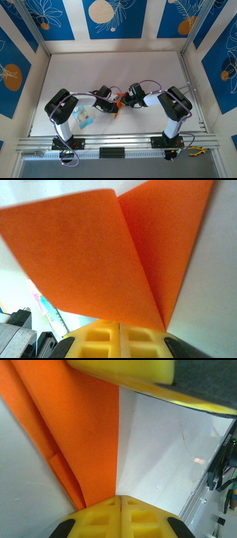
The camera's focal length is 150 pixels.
- estimated depth of the paper near 92,254: 6.3 centimetres.
- camera distance the spot at pixel 14,281 minus the spot at pixel 129,285: 50.3 centimetres.
- the spot at pixel 151,269 z-depth: 6.3 centimetres.
- the spot at pixel 84,260 depth value: 6.5 centimetres.
- distance the spot at pixel 14,281 to the spot at pixel 129,285: 65.2 centimetres.
- farther from lens, the spot at pixel 148,307 or the spot at pixel 74,322: The spot at pixel 74,322.
- the spot at pixel 12,205 depth: 25.5 centimetres.
